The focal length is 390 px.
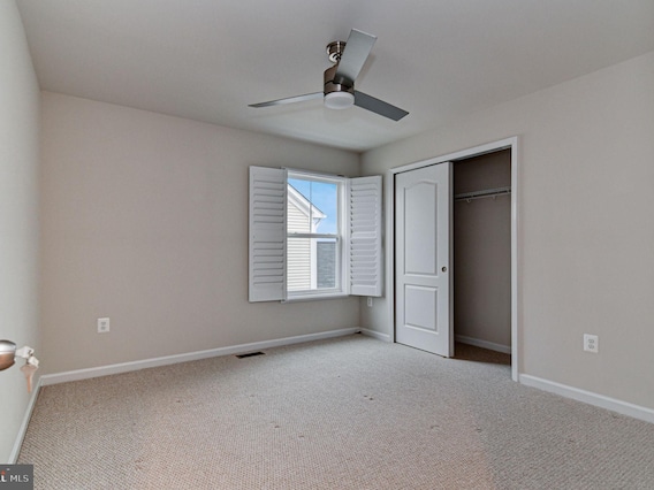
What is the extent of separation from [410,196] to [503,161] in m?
1.08

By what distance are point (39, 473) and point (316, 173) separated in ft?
12.1

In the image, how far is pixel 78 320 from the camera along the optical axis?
3.29 m

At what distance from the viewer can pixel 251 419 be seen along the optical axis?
100 inches

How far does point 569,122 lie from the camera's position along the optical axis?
3.04m

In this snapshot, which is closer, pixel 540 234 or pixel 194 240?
pixel 540 234

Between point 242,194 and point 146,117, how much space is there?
1.17m

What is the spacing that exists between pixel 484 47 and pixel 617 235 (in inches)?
63.5

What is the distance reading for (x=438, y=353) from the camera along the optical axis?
4125 millimetres

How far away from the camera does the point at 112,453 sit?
210cm

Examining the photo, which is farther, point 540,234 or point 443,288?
point 443,288

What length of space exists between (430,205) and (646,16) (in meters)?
2.30

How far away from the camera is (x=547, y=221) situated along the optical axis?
3.17m

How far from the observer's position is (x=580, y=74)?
2926 millimetres

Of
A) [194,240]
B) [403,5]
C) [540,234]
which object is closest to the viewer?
[403,5]

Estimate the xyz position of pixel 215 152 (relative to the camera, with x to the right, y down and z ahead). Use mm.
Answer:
(-1165, -971, 4025)

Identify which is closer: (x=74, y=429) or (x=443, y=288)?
(x=74, y=429)

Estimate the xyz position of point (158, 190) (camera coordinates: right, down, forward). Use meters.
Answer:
(-1.62, -0.52, 3.67)

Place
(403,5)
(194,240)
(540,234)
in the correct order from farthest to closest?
(194,240) → (540,234) → (403,5)

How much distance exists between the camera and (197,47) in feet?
8.30

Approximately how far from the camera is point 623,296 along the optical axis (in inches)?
107

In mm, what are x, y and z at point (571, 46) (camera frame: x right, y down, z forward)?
(1594, -1296, 2535)

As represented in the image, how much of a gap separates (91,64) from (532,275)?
3.79 metres
